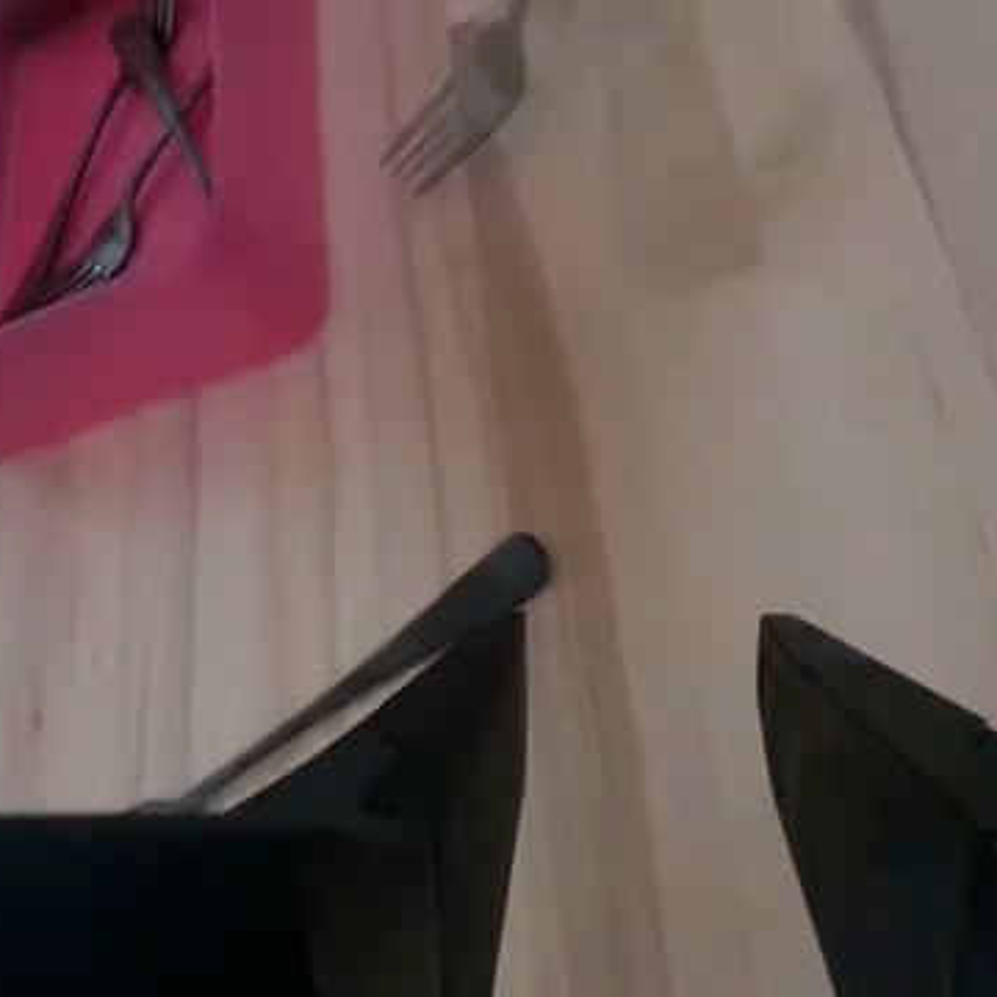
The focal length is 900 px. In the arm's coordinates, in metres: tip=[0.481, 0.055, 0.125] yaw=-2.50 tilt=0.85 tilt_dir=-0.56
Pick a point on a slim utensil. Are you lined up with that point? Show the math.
Slim utensil: pixel (477, 98)
Spot straight below the gripper: (824, 787)
Error right in the picture ≈ -0.094 m
Error up in the picture ≈ 0.243 m
Picture right, in the arm's axes = (cos(yaw), sin(yaw)) = (cos(-2.50), sin(-2.50)) = (-0.801, -0.598)
Picture up, in the arm's axes = (-sin(yaw), cos(yaw)) = (0.598, -0.801)
Move = error right · picture right + error up · picture up = -0.094 · (-0.801, -0.598) + 0.243 · (0.598, -0.801) = (0.221, -0.138) m
Target = tip + move = (0.481, 0.055) + (0.221, -0.138) = (0.702, -0.083) m
Distance to move = √(0.221² + (-0.138)²) = 0.261 m
Lined up (within 0.02 m)? 0.261 ≥ 0.02, so no
